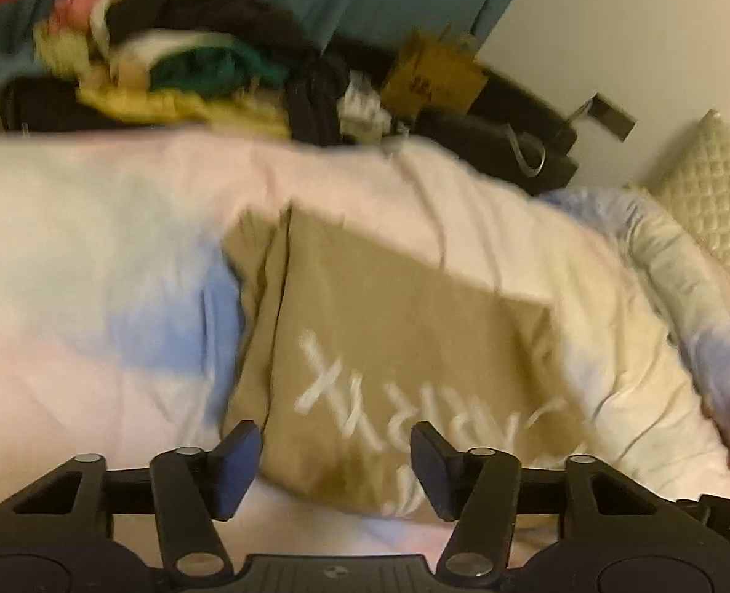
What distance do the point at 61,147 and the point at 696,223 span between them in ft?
4.29

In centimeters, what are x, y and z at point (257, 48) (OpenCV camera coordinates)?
(-22.8, -55.1, 88.7)

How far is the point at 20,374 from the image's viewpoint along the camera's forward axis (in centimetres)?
18.2

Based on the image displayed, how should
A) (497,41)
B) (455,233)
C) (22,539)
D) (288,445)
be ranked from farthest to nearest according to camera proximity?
1. (497,41)
2. (455,233)
3. (288,445)
4. (22,539)

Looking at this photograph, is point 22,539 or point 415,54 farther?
point 415,54

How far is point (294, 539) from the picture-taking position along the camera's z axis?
191mm

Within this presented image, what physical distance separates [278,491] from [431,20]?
172.5 cm

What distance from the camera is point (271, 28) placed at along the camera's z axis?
0.88 meters

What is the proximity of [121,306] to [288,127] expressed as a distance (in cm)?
79.2

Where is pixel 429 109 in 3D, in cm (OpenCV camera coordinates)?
(14.7, -41.9, 96.0)

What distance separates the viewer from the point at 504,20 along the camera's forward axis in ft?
4.88

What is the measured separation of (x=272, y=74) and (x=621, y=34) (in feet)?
3.72

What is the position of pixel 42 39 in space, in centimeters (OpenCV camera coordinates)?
(-71.6, -60.2, 72.3)

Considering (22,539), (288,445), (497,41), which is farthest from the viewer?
(497,41)

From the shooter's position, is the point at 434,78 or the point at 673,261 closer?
the point at 673,261

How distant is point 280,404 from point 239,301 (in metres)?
0.09

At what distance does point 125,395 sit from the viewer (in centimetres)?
20.7

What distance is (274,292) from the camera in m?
0.27

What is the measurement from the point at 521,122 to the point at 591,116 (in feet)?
0.81

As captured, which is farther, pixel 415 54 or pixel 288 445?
pixel 415 54

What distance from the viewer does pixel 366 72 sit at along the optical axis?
1.44 meters

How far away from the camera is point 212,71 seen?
82.9 cm

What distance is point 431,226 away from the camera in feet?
1.49
